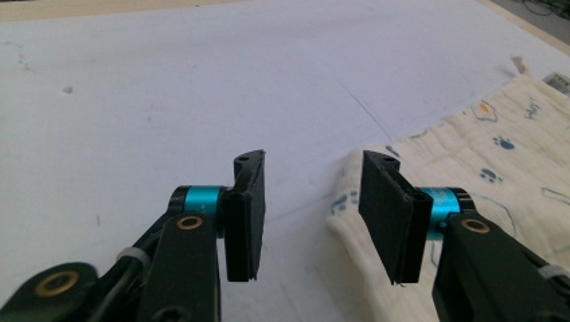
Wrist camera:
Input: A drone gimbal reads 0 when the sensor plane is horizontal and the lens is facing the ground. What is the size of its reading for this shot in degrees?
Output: 39
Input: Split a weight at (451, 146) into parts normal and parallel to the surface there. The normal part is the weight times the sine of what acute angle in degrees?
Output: 89
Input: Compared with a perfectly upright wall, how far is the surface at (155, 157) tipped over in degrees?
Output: 90
